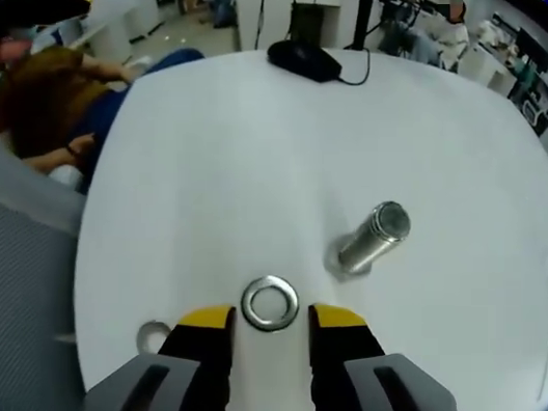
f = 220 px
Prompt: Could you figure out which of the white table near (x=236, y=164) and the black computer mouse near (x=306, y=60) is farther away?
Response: The black computer mouse.

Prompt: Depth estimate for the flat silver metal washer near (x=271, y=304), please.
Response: 126 millimetres.

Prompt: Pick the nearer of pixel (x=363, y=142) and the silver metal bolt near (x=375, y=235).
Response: The silver metal bolt near (x=375, y=235).

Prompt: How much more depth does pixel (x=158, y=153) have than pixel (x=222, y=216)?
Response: 33 millimetres.

